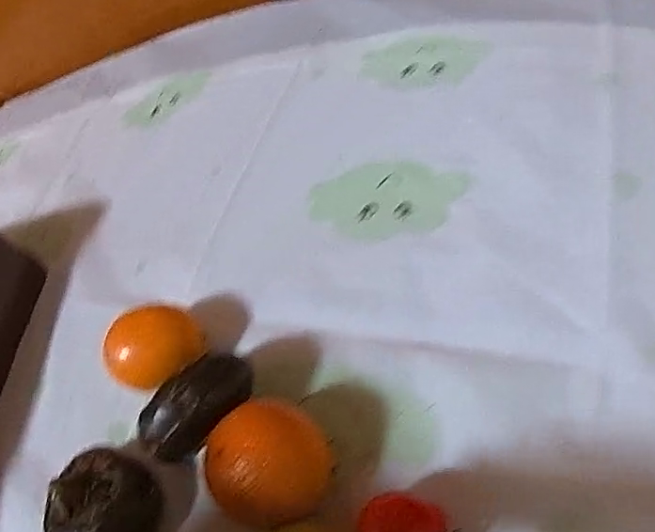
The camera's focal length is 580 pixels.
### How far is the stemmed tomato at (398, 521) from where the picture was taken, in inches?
Around 5.6in

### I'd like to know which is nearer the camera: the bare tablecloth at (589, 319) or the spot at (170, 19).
The bare tablecloth at (589, 319)

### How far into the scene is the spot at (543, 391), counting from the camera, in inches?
Around 6.6in

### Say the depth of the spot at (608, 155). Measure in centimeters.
Around 21.2cm

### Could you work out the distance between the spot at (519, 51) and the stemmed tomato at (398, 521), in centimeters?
Around 23.1cm

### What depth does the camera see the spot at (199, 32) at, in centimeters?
Around 40.9cm

